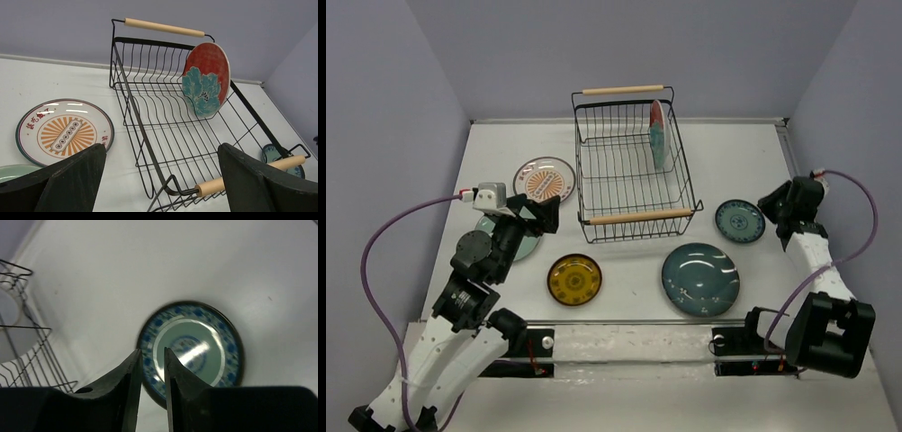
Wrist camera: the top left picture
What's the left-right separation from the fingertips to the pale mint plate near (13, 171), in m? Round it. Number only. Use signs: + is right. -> -0.28
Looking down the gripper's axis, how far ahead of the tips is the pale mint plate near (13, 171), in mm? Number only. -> 87
